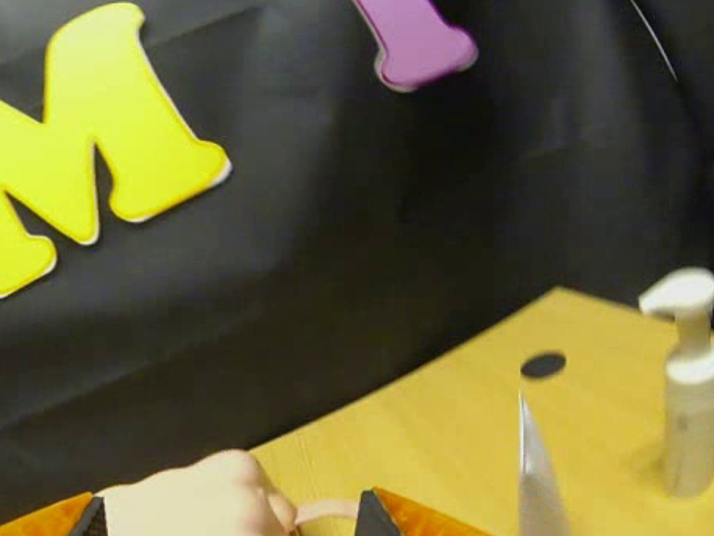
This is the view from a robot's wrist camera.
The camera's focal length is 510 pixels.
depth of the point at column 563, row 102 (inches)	24.7
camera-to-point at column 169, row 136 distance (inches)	19.7
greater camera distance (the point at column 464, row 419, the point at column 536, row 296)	point at column 536, row 296
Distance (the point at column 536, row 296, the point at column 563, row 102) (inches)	12.2
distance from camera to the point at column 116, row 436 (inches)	20.8
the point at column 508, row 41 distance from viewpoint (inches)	23.6
